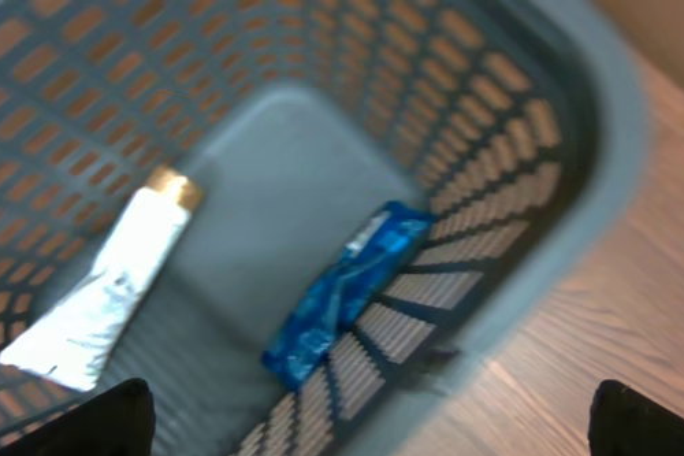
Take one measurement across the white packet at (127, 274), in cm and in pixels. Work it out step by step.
Real size ≈ 20.6 cm
Edges: (41, 376), (199, 190)
Size in the image = √((199 − 41)² + (376 − 190)²) = 244 px
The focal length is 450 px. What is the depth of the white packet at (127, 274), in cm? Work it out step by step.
Distance = focal length × real size ÷ size in the image = 450 × 20.6 ÷ 244 = 38.0 cm
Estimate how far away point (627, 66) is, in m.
0.197
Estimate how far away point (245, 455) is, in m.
0.338
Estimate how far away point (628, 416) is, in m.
0.076
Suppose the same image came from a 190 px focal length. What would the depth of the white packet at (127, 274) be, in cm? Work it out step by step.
Distance = focal length × real size ÷ size in the image = 190 × 20.6 ÷ 244 = 16.0 cm
